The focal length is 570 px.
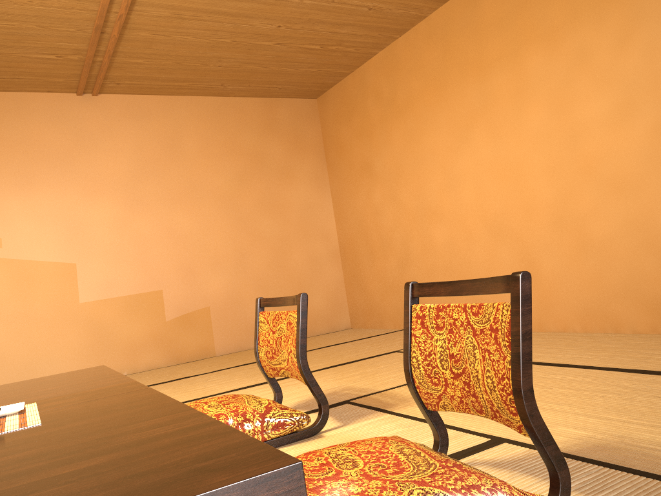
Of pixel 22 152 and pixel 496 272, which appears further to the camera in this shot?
pixel 22 152

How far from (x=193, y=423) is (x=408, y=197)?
13.5 ft

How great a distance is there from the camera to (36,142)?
4824mm

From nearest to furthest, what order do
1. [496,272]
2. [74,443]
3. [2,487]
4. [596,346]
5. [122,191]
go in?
[2,487] → [74,443] → [596,346] → [496,272] → [122,191]

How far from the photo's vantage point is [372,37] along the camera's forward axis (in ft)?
15.7

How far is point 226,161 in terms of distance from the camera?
5.63 meters

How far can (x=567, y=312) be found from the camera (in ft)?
12.2

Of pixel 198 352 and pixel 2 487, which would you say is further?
pixel 198 352

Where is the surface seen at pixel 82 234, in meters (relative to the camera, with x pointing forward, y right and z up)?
(4.93, -2.14, 0.22)

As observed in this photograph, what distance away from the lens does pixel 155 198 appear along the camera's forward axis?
17.2 feet

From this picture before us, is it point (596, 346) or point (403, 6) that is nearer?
point (596, 346)

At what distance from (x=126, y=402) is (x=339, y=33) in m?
3.86

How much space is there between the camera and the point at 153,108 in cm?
533

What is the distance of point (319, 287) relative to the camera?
598 cm

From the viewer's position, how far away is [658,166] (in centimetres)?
308

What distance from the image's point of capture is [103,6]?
3594 millimetres

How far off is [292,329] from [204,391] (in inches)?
58.9

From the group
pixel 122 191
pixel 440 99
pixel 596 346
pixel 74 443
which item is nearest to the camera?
pixel 74 443

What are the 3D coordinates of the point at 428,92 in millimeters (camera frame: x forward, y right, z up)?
(4610, 793, 1343)

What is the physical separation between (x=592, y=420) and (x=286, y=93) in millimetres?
4743

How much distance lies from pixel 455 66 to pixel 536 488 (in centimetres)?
356

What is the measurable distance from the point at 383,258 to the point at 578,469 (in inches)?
157

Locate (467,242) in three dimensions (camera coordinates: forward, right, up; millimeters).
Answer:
(4428, 1061, 131)
